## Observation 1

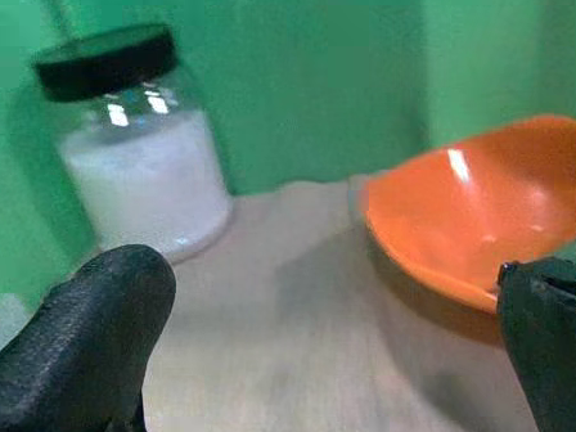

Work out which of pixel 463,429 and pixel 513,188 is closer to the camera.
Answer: pixel 463,429
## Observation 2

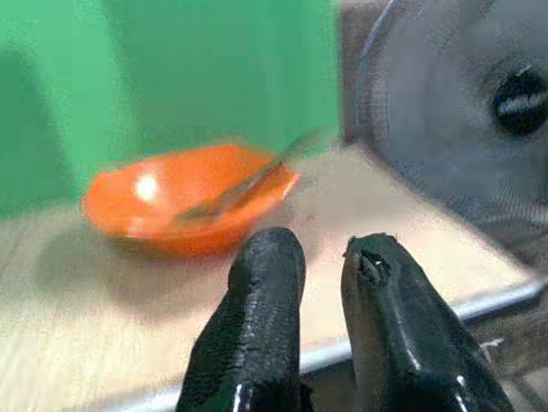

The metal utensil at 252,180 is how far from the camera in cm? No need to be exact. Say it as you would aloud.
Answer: forty-six centimetres
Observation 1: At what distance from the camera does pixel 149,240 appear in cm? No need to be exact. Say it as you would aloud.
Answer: thirty-nine centimetres
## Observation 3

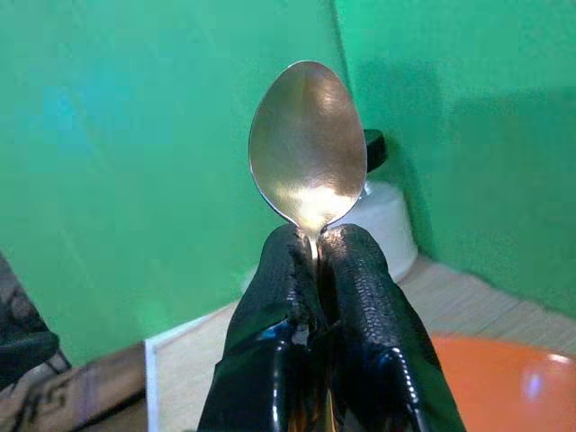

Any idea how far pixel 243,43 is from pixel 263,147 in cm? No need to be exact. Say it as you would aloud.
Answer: thirty-three centimetres
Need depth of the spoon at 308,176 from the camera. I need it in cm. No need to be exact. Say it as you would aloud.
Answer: twelve centimetres
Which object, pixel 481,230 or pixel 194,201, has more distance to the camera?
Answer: pixel 194,201
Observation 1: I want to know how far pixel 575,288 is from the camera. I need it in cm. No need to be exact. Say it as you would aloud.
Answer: eight centimetres
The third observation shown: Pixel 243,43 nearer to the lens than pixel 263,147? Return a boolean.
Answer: false
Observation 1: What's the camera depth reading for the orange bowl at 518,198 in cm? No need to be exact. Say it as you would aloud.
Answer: thirty-five centimetres
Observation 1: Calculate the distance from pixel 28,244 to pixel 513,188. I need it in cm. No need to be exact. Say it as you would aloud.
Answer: thirty-three centimetres
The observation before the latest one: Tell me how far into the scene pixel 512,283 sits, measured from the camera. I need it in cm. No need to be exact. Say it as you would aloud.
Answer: thirty-three centimetres
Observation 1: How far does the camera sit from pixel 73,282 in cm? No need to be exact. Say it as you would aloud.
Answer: eight centimetres
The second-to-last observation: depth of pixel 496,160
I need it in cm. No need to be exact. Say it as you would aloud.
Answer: seventy-one centimetres
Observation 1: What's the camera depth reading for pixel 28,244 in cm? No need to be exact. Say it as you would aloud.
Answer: thirty-six centimetres
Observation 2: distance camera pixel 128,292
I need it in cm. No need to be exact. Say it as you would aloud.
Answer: thirty-eight centimetres
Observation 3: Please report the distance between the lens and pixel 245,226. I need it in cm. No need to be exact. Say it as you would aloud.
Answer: forty-five centimetres
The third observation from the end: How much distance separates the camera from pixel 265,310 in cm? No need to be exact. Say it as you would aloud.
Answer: thirty-three centimetres
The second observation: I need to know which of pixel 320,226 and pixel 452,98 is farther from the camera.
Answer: pixel 452,98
